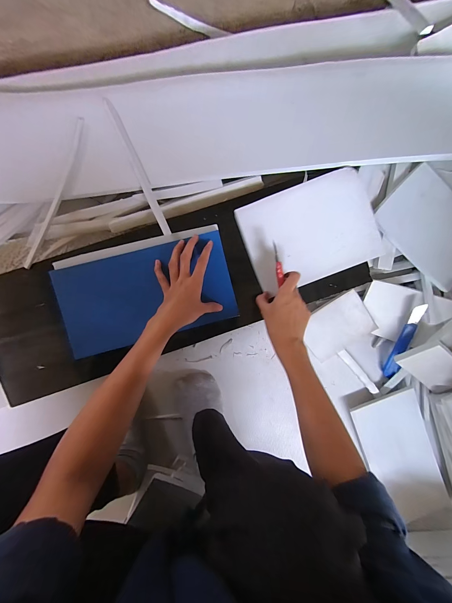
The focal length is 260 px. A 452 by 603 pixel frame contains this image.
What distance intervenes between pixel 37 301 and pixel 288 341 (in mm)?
463

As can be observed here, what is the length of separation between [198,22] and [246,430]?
910 millimetres

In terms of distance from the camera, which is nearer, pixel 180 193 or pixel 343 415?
pixel 180 193

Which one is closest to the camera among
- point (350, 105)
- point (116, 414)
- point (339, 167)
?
point (116, 414)

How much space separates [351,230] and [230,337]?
30.2 cm

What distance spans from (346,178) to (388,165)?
104 mm

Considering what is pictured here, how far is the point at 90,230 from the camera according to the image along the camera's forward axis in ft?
1.547

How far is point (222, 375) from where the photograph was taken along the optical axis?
0.542 metres

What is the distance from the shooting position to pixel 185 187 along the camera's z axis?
473mm

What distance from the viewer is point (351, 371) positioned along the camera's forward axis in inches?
21.54

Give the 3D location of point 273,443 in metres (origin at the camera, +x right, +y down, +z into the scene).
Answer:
(0.100, 0.300, 0.549)

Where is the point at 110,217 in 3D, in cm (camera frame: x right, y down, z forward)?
(-20.9, -15.2, 46.9)

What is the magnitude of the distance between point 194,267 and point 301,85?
1.287 ft

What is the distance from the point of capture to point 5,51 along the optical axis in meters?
0.579

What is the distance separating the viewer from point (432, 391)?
0.545m

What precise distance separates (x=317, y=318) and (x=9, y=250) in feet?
2.023

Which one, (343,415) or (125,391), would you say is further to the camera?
(343,415)

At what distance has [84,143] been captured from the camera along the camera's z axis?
0.474 m

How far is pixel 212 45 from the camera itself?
0.517 meters

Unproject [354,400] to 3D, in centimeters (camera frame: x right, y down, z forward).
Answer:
(27.0, 20.8, 54.6)

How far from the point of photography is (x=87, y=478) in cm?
26.7

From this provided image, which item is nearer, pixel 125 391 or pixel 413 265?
pixel 125 391

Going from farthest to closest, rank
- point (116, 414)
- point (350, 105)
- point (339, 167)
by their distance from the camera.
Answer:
point (350, 105)
point (339, 167)
point (116, 414)
